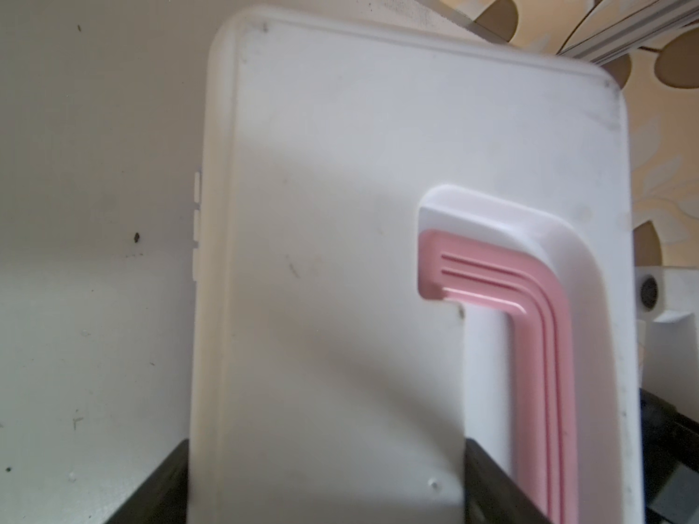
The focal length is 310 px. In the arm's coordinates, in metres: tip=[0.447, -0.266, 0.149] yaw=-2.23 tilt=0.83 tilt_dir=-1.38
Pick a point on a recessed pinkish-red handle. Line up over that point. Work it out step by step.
Recessed pinkish-red handle: pixel (470, 271)
Going straight down, the gripper lands at: (324, 460)
Offset right in the picture ≈ 0.032 m
Offset up in the picture ≈ 0.053 m
Picture right, in the arm's axes = (cos(yaw), sin(yaw)) = (cos(-2.23), sin(-2.23)) = (-0.612, -0.790)
Picture up, in the arm's axes = (-sin(yaw), cos(yaw)) = (0.790, -0.612)
Move = offset right × picture right + offset up × picture up = 0.032 × (-0.612, -0.790) + 0.053 × (0.790, -0.612) = (0.022, -0.058) m
Target = tip + move = (0.447, -0.266) + (0.022, -0.058) = (0.469, -0.324) m
Distance to move = √(0.022² + (-0.058)²) = 0.062 m
Lined up already (within 0.02 m)? 0.062 ≥ 0.02, so no
